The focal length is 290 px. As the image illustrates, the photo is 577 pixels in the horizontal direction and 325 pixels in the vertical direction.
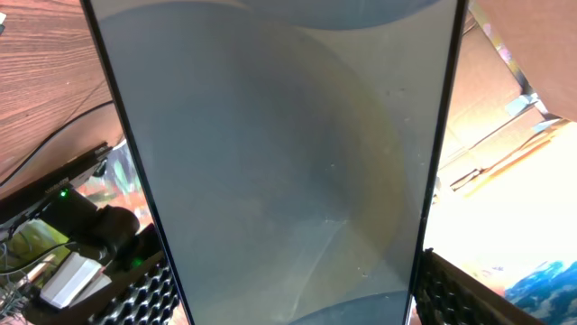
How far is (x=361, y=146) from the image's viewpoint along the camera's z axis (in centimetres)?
7.2

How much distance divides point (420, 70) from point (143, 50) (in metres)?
0.061

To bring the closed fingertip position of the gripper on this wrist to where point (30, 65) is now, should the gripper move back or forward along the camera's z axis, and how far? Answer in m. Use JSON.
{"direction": "forward", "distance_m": 0.147}

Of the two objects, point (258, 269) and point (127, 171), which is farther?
point (127, 171)

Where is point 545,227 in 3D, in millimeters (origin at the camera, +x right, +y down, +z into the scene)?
(903, 228, 1021)

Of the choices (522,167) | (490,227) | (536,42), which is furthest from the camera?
(490,227)

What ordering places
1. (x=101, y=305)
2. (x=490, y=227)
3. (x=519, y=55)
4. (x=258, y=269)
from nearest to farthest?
(x=101, y=305)
(x=258, y=269)
(x=519, y=55)
(x=490, y=227)

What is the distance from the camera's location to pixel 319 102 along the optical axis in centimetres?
6.8

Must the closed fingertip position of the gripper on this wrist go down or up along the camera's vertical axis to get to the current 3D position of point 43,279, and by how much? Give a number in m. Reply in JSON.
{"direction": "down", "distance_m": 0.167}

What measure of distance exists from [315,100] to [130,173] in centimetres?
124.2

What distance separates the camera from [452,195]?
102.6 cm

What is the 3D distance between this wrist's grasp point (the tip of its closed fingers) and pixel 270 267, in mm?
12

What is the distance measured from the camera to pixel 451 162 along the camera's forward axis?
97.2cm

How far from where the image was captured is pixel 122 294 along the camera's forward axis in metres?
0.067

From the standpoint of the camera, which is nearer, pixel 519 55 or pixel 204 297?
pixel 204 297

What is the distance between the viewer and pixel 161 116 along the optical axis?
0.227 feet

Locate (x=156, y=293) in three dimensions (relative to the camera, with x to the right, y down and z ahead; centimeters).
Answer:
(-3.8, 3.7, 8.3)

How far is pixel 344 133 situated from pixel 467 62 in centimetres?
94.9

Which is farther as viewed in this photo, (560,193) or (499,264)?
(499,264)

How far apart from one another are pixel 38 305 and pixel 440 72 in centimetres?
70.0

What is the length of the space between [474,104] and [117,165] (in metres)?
1.256

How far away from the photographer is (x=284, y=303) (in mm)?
91

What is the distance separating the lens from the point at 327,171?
2.92 inches

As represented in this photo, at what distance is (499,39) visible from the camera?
77.5cm

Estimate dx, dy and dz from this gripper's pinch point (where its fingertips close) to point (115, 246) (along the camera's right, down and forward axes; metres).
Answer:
(-0.270, 0.096, 0.359)

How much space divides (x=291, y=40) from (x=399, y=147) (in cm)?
3.6

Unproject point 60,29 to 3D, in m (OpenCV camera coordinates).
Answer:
(-0.188, -0.110, 0.239)
